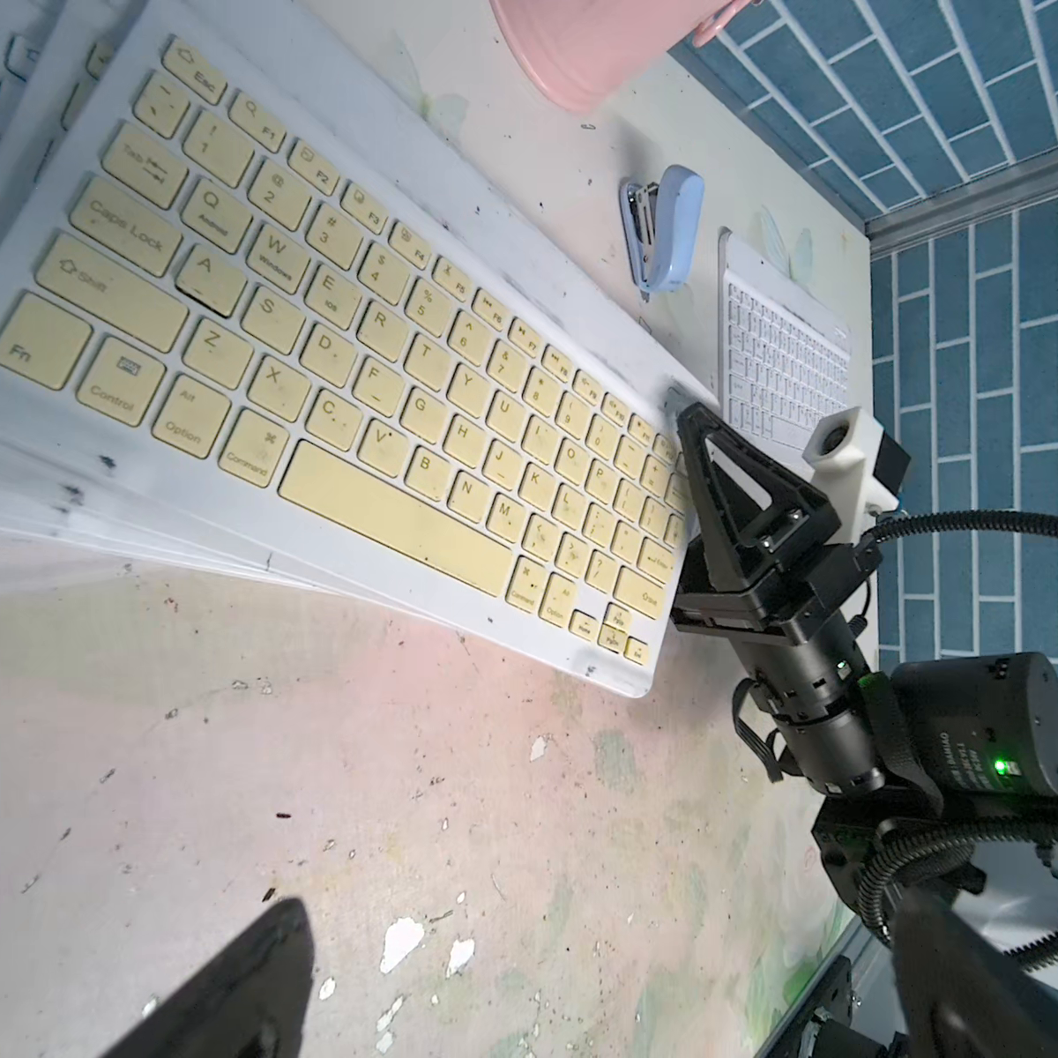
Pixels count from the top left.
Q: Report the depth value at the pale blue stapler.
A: 335 mm
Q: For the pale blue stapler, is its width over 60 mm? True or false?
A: false
